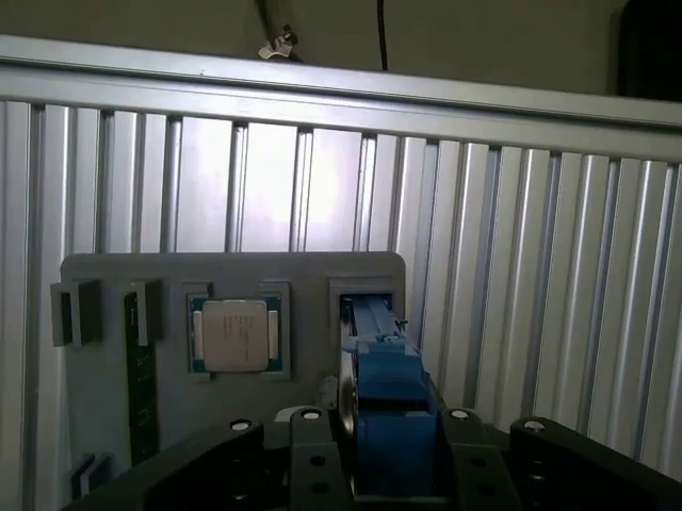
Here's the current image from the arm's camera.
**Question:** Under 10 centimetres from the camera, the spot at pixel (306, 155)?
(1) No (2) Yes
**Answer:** 1

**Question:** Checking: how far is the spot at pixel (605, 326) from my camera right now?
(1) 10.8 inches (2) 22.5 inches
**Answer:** 1

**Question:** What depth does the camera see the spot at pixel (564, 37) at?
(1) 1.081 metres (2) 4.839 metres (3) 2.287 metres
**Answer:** 1

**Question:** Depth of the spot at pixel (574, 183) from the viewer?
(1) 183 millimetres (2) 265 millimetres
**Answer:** 2

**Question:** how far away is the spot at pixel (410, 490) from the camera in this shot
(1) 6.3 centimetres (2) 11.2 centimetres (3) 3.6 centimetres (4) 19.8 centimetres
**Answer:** 2

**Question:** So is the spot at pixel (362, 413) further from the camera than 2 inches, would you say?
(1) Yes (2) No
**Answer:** 1

